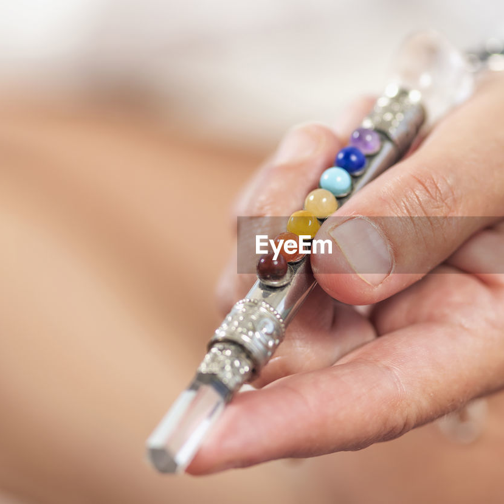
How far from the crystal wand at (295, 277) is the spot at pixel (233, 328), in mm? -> Around 26 millimeters
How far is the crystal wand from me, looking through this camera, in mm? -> Around 256 millimeters
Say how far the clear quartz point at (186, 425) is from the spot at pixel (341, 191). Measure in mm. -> Around 93 millimeters
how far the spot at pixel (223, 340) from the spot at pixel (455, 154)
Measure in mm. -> Around 96 millimeters
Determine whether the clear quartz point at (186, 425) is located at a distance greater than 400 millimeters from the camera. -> No
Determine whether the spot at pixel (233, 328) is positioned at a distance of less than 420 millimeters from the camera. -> Yes
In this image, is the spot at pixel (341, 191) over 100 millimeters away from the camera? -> Yes
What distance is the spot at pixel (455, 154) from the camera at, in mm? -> Around 285 millimeters
